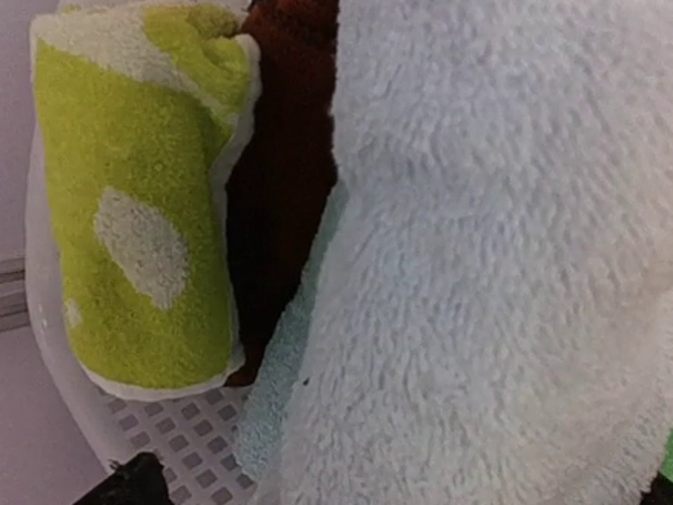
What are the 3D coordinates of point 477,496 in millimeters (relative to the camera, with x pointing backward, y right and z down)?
(-63, 18, 33)

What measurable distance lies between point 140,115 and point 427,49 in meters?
0.100

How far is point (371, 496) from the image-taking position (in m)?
0.066

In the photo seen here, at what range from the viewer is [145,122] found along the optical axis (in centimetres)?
13.5

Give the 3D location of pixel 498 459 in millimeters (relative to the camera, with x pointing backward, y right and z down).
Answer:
(-63, 21, 27)

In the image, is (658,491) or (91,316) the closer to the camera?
(658,491)

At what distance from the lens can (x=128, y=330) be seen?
0.161 meters

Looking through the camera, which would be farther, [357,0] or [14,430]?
[14,430]

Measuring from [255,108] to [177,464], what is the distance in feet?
0.497

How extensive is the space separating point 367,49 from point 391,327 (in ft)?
0.119

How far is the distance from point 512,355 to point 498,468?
0.053 ft

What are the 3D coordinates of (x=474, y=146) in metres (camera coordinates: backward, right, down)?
(-0.059, 0.016, -0.012)

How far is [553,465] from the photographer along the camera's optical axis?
2.53 inches

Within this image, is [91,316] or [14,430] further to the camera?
[14,430]

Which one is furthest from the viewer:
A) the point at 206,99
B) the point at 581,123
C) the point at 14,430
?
the point at 14,430

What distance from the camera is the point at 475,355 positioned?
0.061 metres

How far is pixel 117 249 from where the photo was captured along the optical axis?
0.150m

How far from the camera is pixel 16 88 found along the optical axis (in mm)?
227

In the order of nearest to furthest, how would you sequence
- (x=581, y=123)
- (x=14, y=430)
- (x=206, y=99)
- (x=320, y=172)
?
(x=581, y=123)
(x=206, y=99)
(x=320, y=172)
(x=14, y=430)

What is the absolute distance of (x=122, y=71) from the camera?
0.129m

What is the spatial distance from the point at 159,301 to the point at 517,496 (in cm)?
12.4

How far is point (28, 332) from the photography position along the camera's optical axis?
0.287 meters

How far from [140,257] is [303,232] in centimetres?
5.5
